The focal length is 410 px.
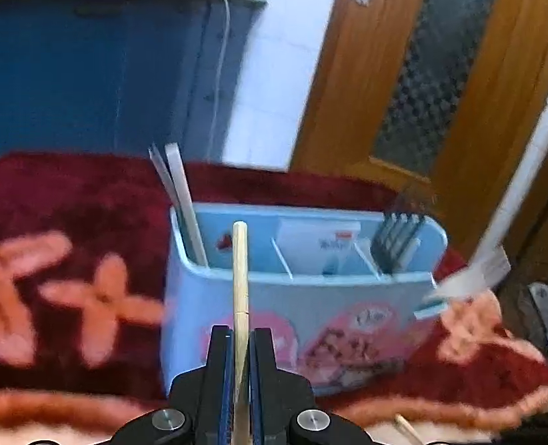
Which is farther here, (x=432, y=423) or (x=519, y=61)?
(x=519, y=61)

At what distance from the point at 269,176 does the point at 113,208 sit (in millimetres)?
216

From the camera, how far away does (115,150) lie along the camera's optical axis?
99.3 cm

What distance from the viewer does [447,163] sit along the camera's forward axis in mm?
1460

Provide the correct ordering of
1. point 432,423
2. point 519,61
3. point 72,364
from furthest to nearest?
point 519,61 > point 432,423 > point 72,364

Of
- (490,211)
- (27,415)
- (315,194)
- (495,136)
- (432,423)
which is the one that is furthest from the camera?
(490,211)

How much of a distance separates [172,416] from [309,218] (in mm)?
191

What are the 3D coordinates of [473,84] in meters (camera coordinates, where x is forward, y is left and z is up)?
(1.303, -0.724, 0.494)

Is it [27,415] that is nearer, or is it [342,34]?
[27,415]

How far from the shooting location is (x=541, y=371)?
0.336 m

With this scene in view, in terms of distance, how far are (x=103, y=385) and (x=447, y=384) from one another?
26.0cm

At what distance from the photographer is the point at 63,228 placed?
33.8 centimetres

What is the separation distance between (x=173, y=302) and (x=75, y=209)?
0.692 ft

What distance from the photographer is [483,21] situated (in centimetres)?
118.8

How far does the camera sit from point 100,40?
0.759 m

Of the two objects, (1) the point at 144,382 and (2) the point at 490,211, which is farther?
(2) the point at 490,211

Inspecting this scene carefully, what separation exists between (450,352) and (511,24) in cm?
133.5

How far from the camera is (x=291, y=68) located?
1.528m

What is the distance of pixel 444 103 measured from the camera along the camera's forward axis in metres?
1.366

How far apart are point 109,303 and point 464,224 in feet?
5.040

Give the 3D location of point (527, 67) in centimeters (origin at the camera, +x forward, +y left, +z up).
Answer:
(120.9, -92.1, 55.8)

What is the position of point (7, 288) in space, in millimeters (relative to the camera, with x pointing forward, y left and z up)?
(260, 200, -49)

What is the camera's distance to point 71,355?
238 mm
